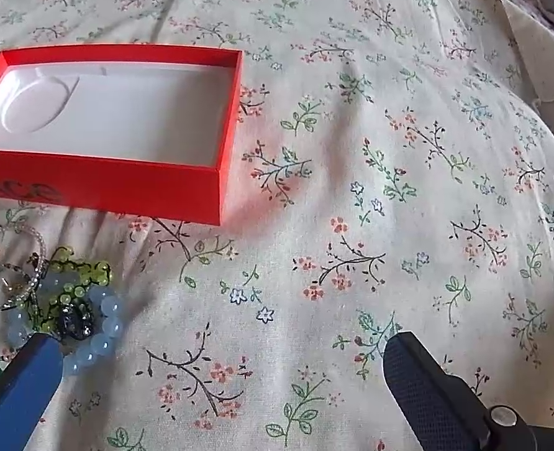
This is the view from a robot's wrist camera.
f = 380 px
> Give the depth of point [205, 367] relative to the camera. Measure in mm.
Its depth is about 183 mm.
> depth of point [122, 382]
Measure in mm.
171 mm, roughly.
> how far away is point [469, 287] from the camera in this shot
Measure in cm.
Point [469, 287] sits about 23.3 cm away.
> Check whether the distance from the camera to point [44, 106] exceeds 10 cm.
Yes
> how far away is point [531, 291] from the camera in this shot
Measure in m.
Estimated at 0.240 m.
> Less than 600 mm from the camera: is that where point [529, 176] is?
Yes
